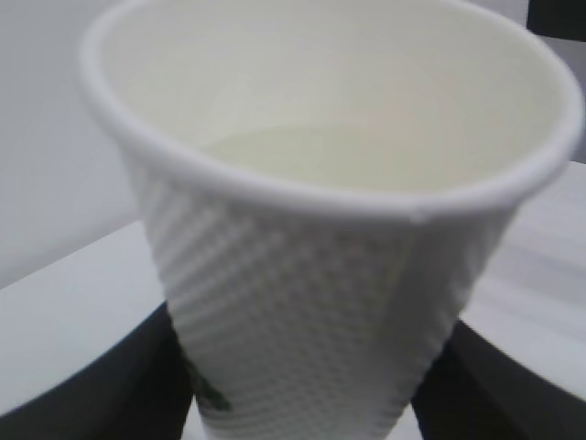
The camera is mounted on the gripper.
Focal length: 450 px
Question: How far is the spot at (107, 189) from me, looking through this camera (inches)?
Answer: 16.6 inches

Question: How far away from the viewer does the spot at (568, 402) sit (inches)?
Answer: 2.8 inches

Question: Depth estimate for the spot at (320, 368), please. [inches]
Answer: 2.8 inches

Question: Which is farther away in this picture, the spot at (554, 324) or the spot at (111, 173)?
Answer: the spot at (111, 173)

